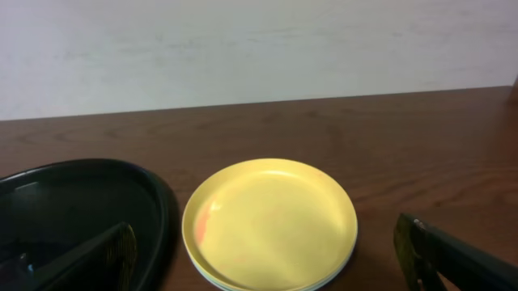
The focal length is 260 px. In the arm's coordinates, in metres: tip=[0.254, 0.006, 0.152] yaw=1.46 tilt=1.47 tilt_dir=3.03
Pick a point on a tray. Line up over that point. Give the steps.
Tray: pixel (81, 201)
Spot straight below the gripper: below the image
Offset right in the image ~ -0.259 m
Offset up in the image ~ 0.208 m
Image right, in the arm's axes = (cos(yaw), sin(yaw)) = (cos(1.46), sin(1.46)) = (0.111, 0.994)
Image up, in the arm's axes = (-sin(yaw), cos(yaw)) = (-0.994, 0.111)
Move = offset right * image right + offset up * image up = -0.259 * (0.111, 0.994) + 0.208 * (-0.994, 0.111) = (-0.236, -0.234) m
Target = tip + move = (0.254, 0.006) + (-0.236, -0.234) = (0.018, -0.228) m
Length of the move = sqrt((-0.236)**2 + (-0.234)**2) = 0.332 m
Lined up to begin with (within 0.02 m)? 0.332 >= 0.02, so no
